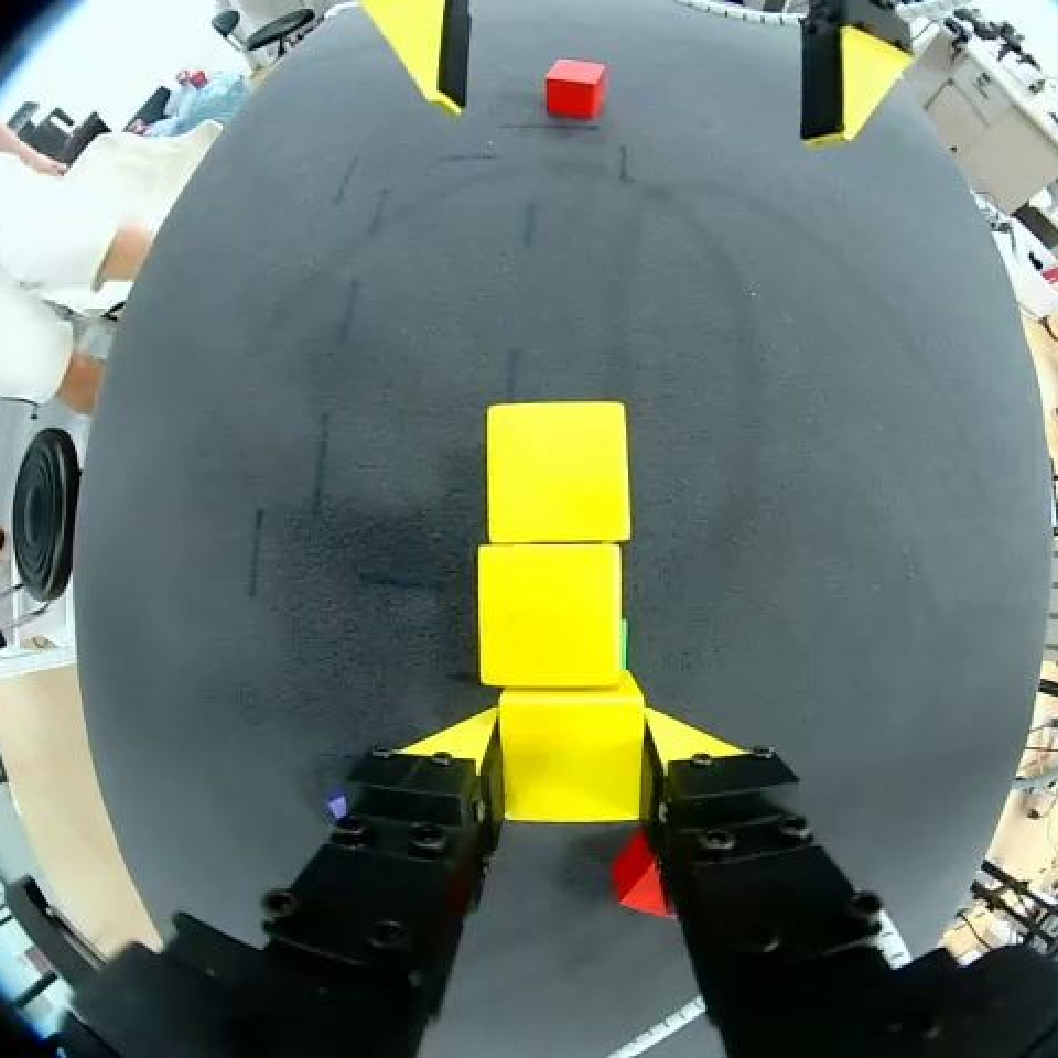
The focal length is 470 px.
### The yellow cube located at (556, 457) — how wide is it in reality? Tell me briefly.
Best guess: 30 mm.

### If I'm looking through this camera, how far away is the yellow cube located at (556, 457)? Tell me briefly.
Its depth is about 99 mm.

